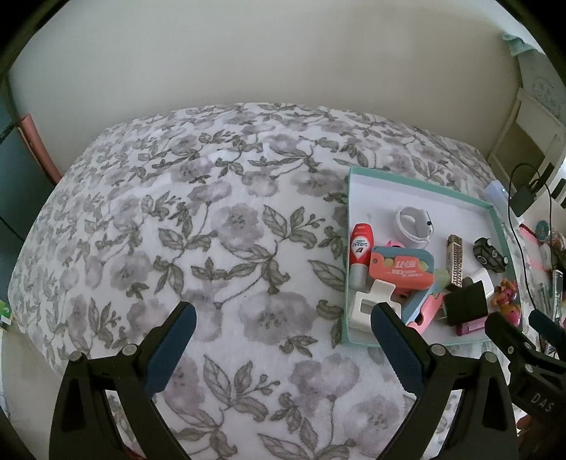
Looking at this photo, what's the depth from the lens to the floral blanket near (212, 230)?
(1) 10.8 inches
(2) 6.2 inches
1
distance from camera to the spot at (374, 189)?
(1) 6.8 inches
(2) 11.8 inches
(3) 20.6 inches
2
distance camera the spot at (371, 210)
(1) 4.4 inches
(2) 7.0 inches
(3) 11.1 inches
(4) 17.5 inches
3
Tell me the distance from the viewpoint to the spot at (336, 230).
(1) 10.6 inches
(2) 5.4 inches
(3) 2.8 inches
1
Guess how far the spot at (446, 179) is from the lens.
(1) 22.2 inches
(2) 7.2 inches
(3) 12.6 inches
3
